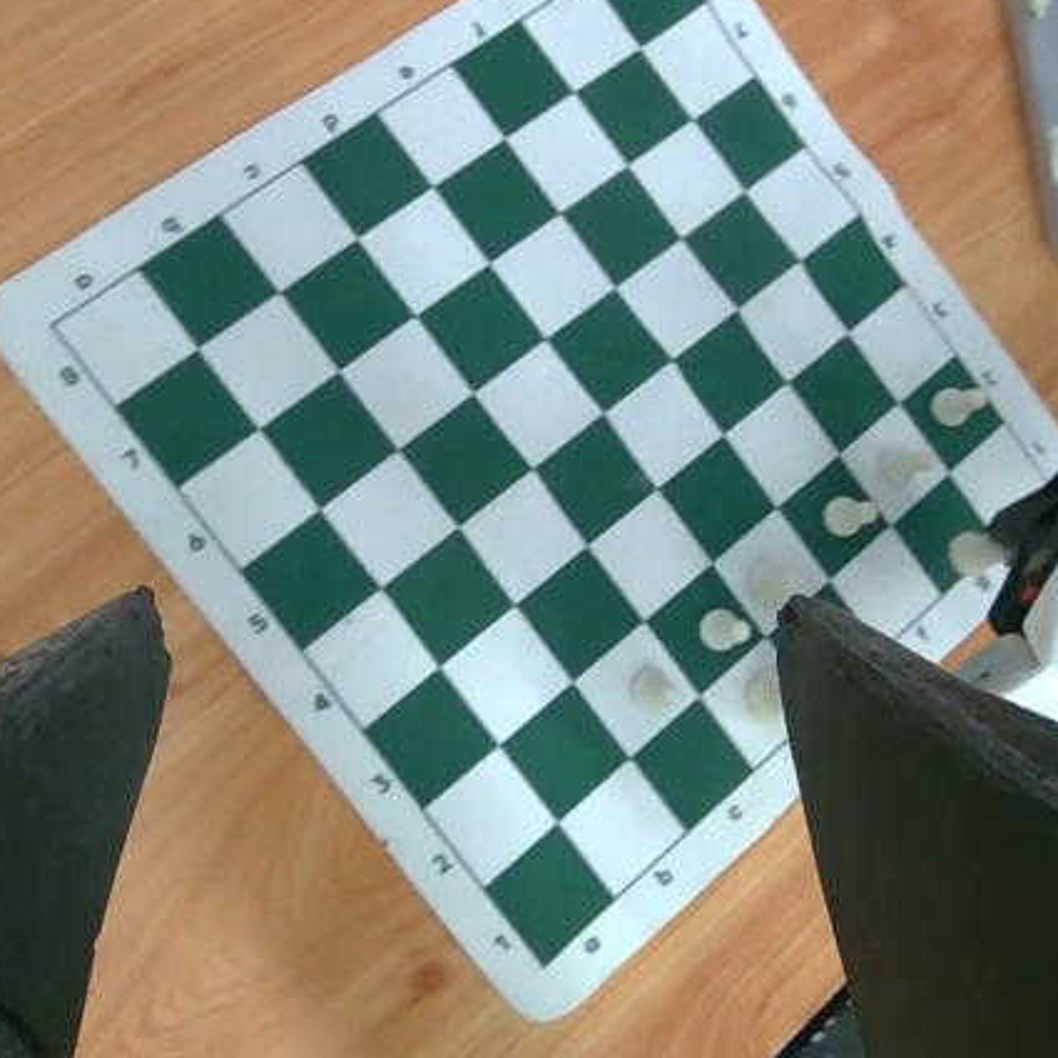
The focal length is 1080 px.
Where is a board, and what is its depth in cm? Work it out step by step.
Location: (474, 367)
Endpoints: (251, 675), (886, 185)
Size in pixels = √((886 − 251)² + (675 − 185)²) = 802 px
Actual size ≈ 33.5 cm
Depth = focal length × actual size / size in pixels = 1080 × 33.5 / 802 = 45.1 cm
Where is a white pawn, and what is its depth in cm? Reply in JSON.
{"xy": [957, 404], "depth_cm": 45.6}
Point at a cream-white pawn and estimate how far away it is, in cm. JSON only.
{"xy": [723, 631], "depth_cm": 42.5}
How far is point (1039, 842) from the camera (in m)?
0.081
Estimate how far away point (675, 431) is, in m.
0.433
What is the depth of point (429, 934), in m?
0.392
